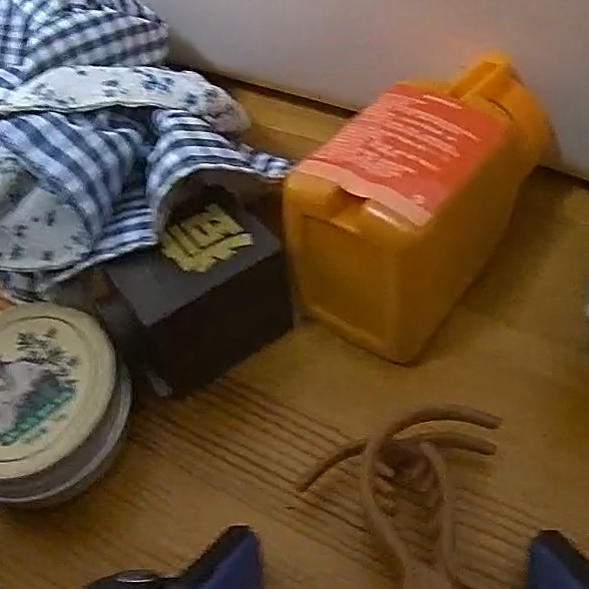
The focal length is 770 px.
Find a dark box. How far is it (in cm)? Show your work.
Pixel: (184, 310)
Edge pixels: (116, 346), (278, 239)
Size in the image = √((278 − 116)² + (346 − 239)²) = 194 px
Real size ≈ 4.6 cm
Depth = focal length × real size / size in the image = 770 × 4.6 / 194 = 18.3 cm
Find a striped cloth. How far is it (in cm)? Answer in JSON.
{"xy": [56, 147], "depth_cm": 16.7}
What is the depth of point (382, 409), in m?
0.190
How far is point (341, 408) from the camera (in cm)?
19.0
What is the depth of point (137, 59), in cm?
21.7
